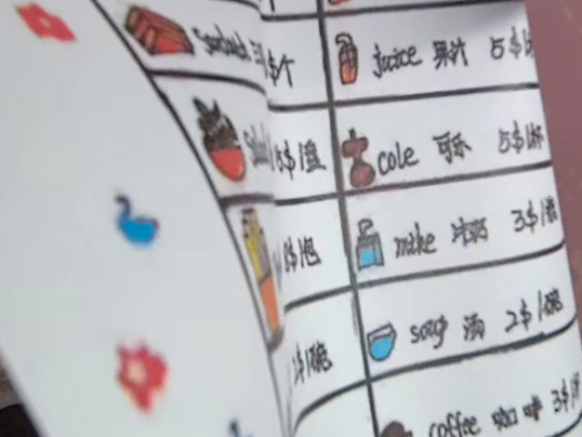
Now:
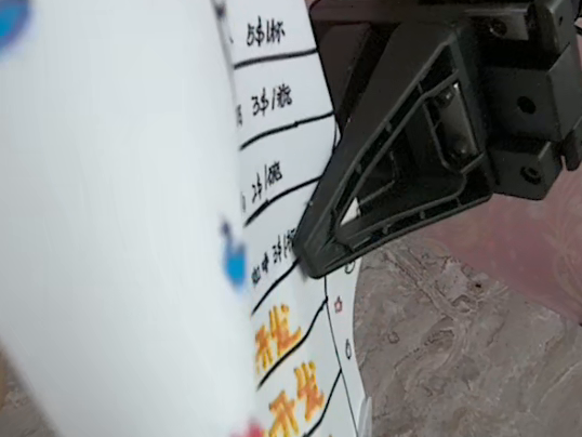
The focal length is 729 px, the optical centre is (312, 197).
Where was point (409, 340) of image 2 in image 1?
hidden
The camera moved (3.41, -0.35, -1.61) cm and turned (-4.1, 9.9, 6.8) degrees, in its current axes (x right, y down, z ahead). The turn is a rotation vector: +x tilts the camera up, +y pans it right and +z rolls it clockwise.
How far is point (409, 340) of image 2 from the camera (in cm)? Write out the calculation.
In image 1: hidden, so can't triangulate
Depth ≈ 70.5 cm
